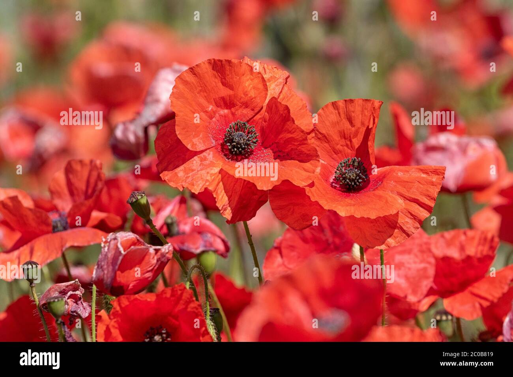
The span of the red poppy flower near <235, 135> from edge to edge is 6.9 cm.
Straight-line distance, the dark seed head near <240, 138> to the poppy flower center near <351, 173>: 5.5 cm.
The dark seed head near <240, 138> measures 1.6 cm across.
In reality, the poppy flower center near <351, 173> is 1.5 cm wide.
